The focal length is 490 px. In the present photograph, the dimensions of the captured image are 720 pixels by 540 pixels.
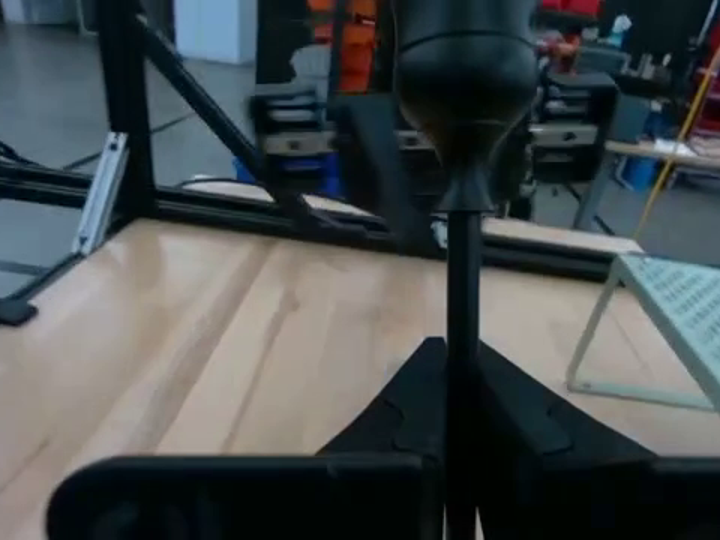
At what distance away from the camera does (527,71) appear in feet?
0.290

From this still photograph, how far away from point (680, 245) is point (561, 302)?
9.231 feet

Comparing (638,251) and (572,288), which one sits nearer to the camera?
(572,288)

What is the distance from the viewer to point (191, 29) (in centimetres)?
418.1

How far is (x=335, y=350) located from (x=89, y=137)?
3.182m

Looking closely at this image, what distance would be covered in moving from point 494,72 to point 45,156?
10.457 feet

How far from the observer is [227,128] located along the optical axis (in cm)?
57.3

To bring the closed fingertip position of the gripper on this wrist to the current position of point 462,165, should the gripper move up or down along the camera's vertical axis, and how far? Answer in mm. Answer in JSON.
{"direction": "up", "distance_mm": 39}

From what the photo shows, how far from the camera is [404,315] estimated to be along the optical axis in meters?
0.507

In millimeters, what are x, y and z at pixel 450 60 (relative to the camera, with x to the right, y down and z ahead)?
(16, -37, 87)

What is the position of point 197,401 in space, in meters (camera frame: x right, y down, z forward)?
(-0.120, 0.098, 0.375)

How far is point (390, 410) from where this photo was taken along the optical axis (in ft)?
0.234

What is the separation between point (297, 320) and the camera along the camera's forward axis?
48.0 cm

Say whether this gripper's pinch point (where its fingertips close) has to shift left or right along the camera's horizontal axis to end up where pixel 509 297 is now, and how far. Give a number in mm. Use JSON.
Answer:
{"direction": "right", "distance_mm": 155}

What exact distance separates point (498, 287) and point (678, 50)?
3843 millimetres

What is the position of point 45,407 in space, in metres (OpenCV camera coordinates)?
(-0.217, 0.095, 0.357)

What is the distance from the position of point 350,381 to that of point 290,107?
0.232 metres

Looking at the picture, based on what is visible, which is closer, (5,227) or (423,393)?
(423,393)

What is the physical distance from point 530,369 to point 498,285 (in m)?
0.158

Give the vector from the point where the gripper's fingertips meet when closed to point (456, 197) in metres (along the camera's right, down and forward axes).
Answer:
(-0.002, -0.033, -0.017)

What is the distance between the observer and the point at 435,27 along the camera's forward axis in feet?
0.292

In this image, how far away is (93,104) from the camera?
11.940 feet

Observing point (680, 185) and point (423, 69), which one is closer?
point (423, 69)

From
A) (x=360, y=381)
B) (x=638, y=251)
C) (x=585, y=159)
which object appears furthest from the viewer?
(x=638, y=251)

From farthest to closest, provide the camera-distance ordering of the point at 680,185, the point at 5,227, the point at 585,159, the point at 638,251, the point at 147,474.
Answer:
the point at 680,185
the point at 638,251
the point at 5,227
the point at 585,159
the point at 147,474

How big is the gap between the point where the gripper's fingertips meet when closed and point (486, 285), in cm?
49.4

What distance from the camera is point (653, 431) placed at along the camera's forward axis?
39.0 cm
